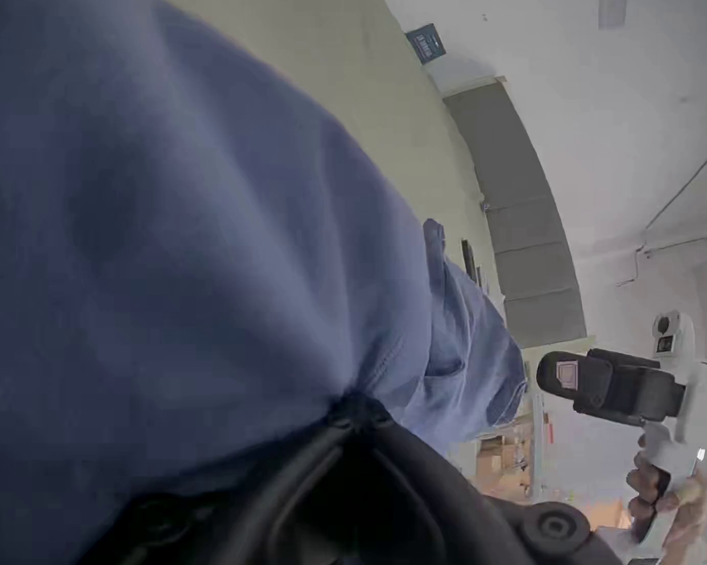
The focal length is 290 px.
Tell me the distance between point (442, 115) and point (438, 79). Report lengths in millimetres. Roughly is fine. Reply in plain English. About 592 millimetres apart.
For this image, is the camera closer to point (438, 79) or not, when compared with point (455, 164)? No
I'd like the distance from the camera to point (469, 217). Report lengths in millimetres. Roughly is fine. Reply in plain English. 658 millimetres or so.
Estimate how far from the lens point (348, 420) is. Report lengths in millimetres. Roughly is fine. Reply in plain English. Looks like 93 millimetres.
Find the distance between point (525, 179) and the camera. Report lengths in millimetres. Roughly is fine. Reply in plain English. Looks like 892 millimetres.
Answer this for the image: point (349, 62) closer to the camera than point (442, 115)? Yes
